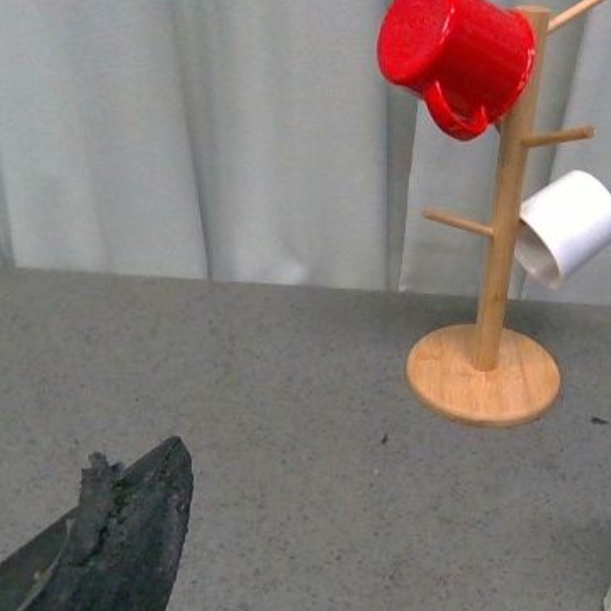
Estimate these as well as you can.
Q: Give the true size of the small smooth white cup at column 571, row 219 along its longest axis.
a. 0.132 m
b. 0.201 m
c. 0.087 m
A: c
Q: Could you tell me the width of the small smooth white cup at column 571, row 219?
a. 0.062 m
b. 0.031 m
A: a
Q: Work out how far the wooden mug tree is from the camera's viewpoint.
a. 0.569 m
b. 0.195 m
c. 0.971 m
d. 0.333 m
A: a
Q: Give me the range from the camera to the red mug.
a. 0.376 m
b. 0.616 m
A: a
